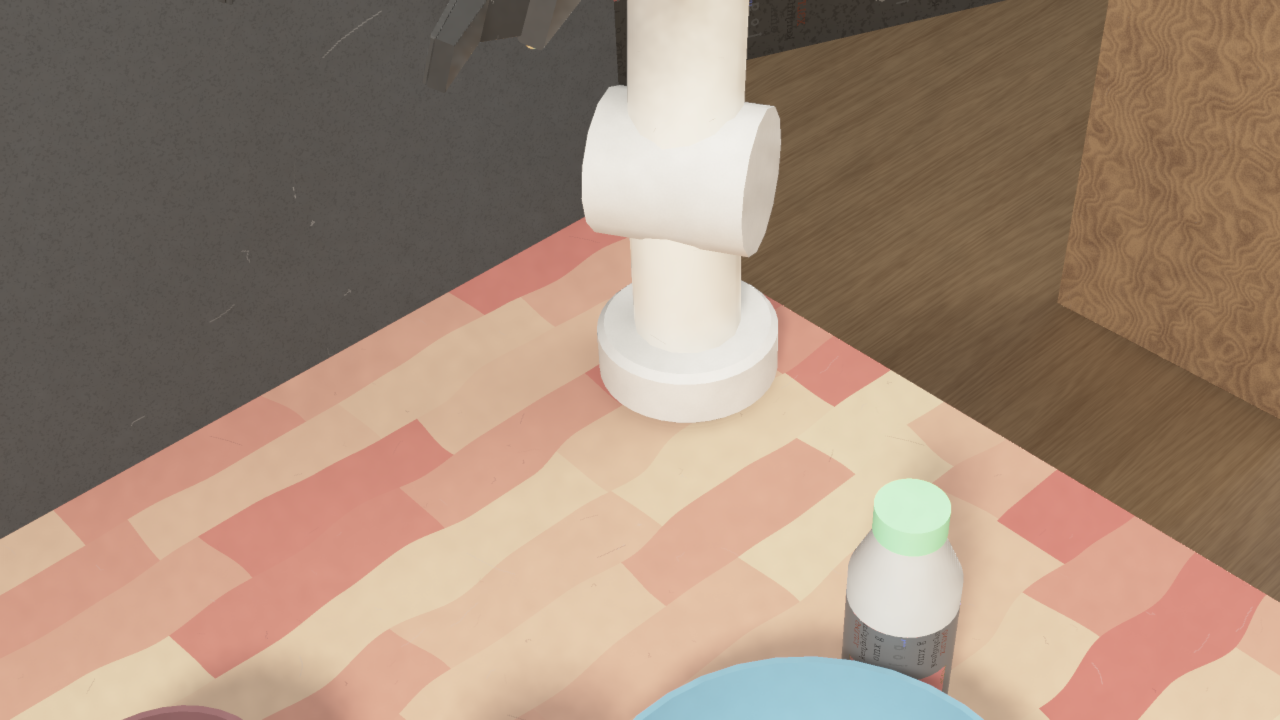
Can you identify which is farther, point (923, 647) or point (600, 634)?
point (600, 634)

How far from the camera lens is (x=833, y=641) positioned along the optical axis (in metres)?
0.72

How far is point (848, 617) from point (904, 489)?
0.213ft

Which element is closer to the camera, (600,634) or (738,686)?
(738,686)

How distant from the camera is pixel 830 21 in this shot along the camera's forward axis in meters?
3.04

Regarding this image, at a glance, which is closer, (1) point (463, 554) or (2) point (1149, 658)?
(2) point (1149, 658)

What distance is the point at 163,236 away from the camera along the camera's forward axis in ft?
2.55

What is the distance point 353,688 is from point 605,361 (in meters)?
0.23

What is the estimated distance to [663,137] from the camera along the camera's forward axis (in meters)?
0.75

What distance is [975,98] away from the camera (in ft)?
9.44

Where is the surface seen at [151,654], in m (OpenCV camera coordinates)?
(-0.230, 0.139, 0.734)

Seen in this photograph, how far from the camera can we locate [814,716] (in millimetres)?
644

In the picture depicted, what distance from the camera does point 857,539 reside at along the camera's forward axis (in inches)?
30.37

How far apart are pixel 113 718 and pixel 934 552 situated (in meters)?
0.38

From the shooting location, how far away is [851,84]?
293.4cm

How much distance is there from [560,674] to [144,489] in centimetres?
25.8

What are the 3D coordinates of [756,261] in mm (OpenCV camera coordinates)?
(189, -160, 2525)
